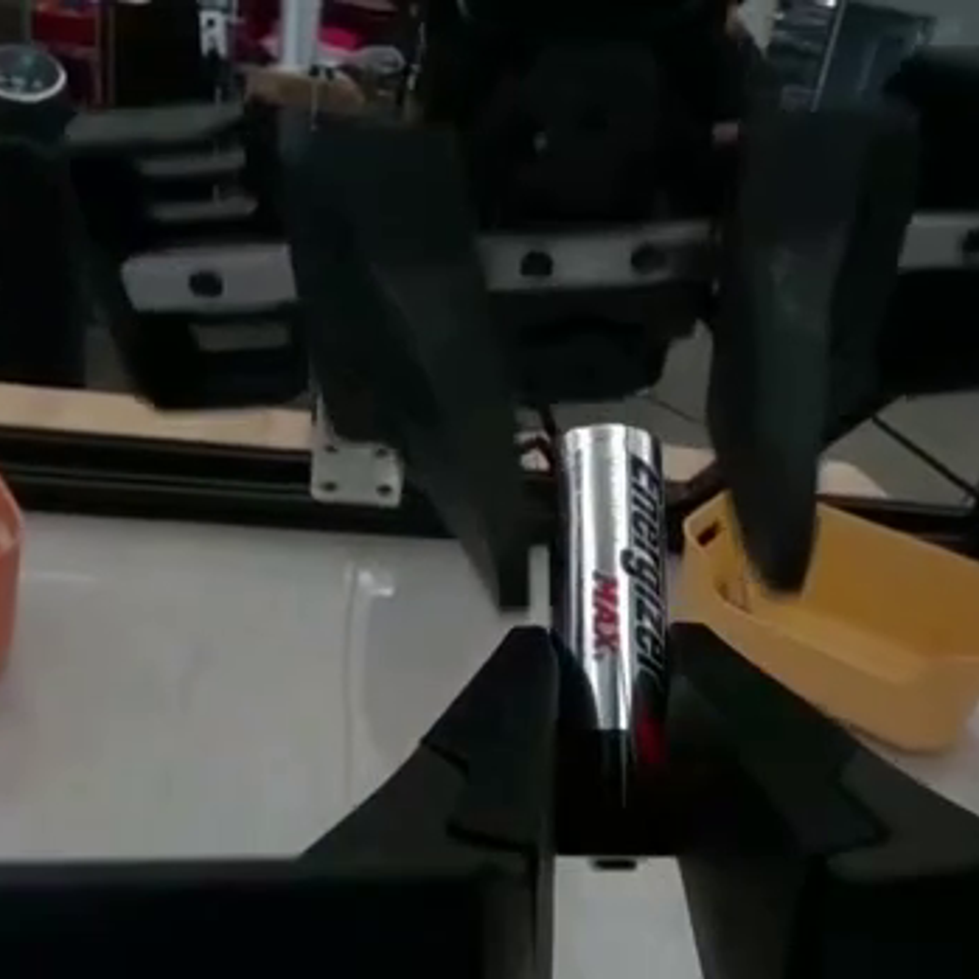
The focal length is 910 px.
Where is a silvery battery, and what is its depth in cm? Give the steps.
Pixel: (610, 601)
Edge pixels: (554, 608), (666, 608)
Size in pixels = 666 - 554 = 112 px
Physical size ≈ 1.3 cm
Distance from the camera = focal length · physical size / size in pixels = 910 · 1.3 / 112 = 10.6 cm
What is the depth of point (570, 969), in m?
0.282
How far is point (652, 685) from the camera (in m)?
0.097
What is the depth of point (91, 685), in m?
0.360
